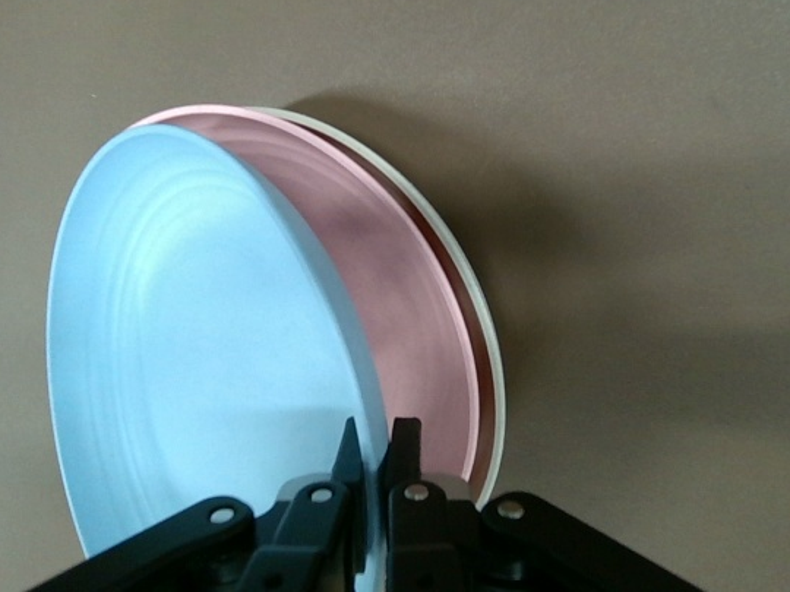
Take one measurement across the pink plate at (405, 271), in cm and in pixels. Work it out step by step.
Real size ≈ 14.8 cm
Edge pixels: (233, 107), (503, 428)
Apparent size = √((503 − 233)² + (428 − 107)²) = 419 px
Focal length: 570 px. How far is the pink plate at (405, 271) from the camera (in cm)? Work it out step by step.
Distance from the camera = focal length × real size ÷ apparent size = 570 × 14.8 ÷ 419 = 20.1 cm
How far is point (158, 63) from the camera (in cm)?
26.3
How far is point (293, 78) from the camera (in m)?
0.228
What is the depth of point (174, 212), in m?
0.203
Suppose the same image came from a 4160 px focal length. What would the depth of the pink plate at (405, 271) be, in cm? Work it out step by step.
Distance from the camera = focal length × real size ÷ apparent size = 4160 × 14.8 ÷ 419 = 146.9 cm
